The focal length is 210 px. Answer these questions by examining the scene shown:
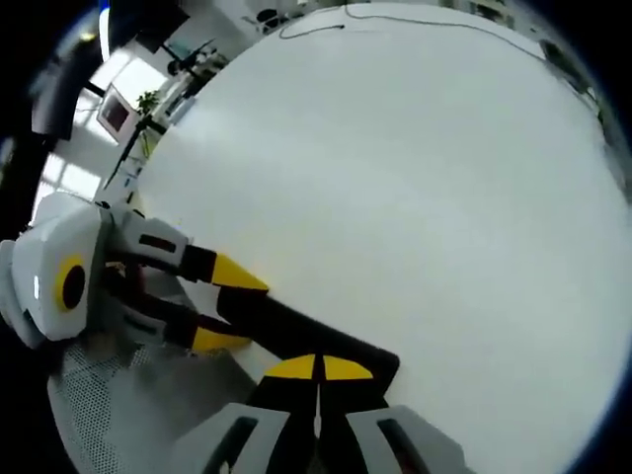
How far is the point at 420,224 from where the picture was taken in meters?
0.13

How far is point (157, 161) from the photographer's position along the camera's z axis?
0.41 meters

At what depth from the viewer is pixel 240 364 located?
0.16 m

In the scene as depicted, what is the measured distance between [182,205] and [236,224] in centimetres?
14.6

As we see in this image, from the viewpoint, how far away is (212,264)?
0.13 metres

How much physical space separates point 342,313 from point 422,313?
55 millimetres

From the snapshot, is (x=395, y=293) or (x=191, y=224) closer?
(x=395, y=293)

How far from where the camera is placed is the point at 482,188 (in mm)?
118

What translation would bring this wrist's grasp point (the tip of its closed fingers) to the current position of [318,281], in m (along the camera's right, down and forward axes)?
(-0.010, -0.036, 0.026)

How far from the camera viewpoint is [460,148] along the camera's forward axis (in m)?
0.13

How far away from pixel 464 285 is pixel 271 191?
0.18 m

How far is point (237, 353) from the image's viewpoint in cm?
16.2

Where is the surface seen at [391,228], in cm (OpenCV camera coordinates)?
(5.4, -1.9, 14.2)

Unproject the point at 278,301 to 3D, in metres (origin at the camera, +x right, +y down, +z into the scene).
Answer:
(-0.029, 0.036, 0.159)

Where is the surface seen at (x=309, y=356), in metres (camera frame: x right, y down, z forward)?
(-0.003, 0.050, 0.094)

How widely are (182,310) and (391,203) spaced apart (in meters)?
0.18

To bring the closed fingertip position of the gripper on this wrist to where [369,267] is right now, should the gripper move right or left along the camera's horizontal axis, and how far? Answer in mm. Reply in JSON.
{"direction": "right", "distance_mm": 26}

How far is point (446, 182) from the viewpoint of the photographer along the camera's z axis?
131 millimetres

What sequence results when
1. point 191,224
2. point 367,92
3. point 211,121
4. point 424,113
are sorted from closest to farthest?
point 424,113
point 367,92
point 191,224
point 211,121

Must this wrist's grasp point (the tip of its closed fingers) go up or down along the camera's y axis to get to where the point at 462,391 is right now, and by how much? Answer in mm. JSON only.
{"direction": "down", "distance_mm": 37}

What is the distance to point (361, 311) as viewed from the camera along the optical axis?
136 mm

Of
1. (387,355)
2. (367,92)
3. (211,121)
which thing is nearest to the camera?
(387,355)

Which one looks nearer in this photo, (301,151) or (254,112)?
(301,151)

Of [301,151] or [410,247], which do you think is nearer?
[410,247]

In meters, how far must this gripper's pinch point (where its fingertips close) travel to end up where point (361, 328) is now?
0.02

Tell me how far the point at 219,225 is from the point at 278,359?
0.15 m

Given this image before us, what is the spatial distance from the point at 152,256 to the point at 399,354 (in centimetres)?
17.2
